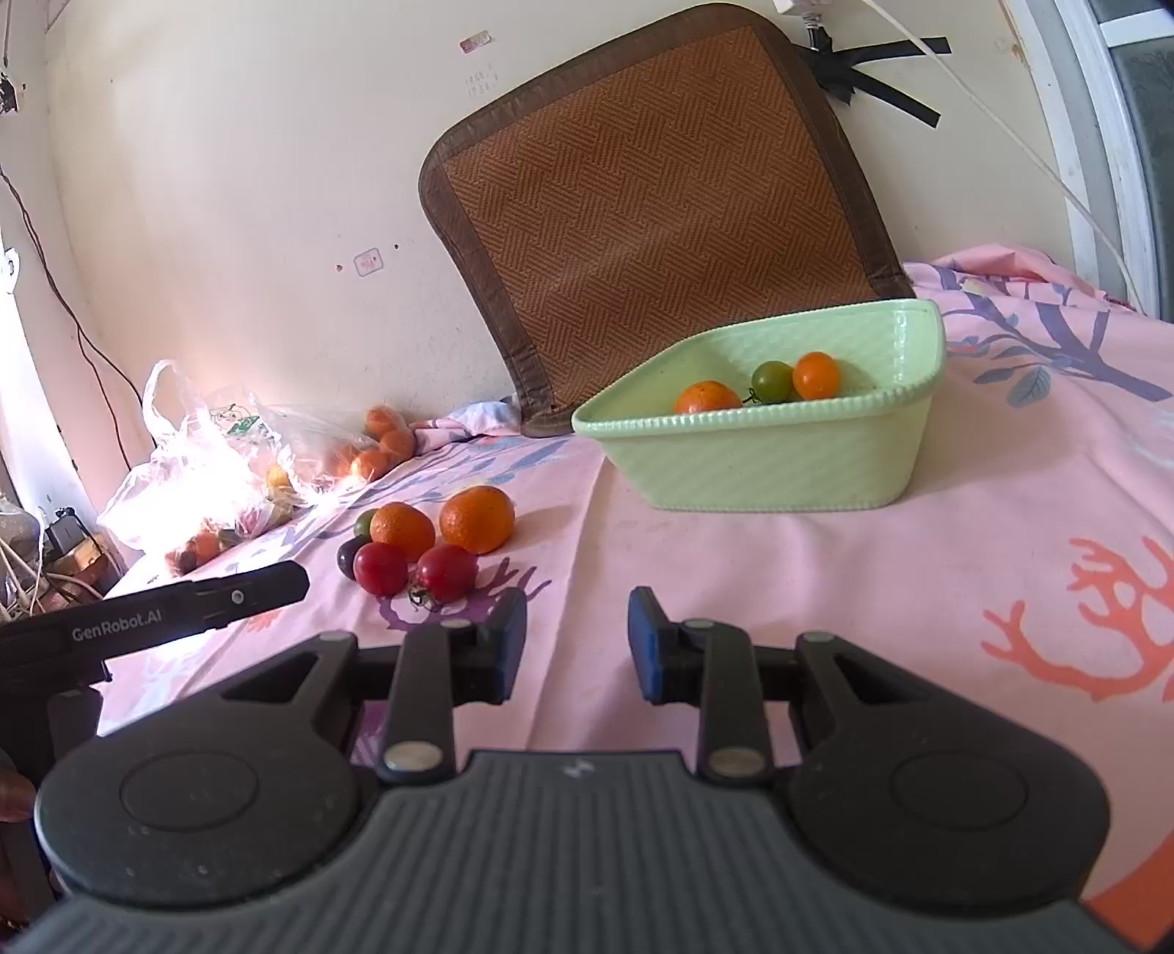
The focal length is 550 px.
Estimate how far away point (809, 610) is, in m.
0.160
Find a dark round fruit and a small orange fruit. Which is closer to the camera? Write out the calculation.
Dark round fruit: at (352, 544), depth ≈ 30.0 cm
Small orange fruit: at (706, 395), depth ≈ 26.5 cm
Comparison: 26.5 < 30.0
Closer to the camera: small orange fruit
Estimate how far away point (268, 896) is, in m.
0.033
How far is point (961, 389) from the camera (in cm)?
25.3
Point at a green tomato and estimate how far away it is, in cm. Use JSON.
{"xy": [772, 385], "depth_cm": 31.2}
